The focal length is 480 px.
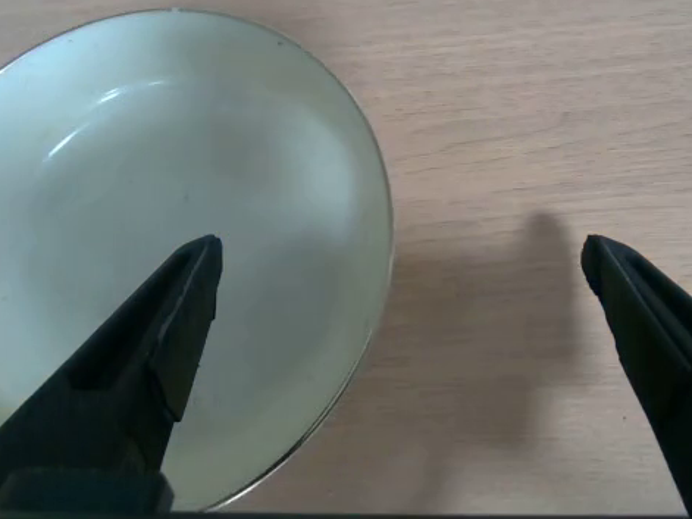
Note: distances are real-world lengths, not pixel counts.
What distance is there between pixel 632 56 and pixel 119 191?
0.629 feet

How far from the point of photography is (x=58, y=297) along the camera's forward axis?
16.8 cm

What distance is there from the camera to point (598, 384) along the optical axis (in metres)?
0.135

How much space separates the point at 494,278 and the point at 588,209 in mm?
39

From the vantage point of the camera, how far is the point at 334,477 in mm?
139

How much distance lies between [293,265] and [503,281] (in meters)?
0.068

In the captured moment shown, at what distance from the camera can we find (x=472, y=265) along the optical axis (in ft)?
0.496

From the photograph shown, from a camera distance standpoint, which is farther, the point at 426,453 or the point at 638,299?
the point at 426,453

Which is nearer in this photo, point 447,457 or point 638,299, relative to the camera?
point 638,299

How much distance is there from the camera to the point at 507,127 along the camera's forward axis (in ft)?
0.542

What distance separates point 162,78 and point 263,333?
9.6cm

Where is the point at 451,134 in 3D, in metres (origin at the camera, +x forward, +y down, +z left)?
(0.168, -0.044, -0.038)

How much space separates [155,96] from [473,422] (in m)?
0.153

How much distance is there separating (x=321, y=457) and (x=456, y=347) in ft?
0.169

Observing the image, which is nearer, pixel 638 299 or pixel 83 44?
pixel 638 299

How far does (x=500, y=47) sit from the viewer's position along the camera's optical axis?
0.176 m

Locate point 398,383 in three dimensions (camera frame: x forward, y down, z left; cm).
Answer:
(14.4, 3.7, -1.6)

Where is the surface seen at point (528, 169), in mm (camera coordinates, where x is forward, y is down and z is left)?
(159, -30, -62)

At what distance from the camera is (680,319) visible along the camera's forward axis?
3.35 inches

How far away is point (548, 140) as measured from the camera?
161 millimetres

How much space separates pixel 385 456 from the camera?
0.138 meters
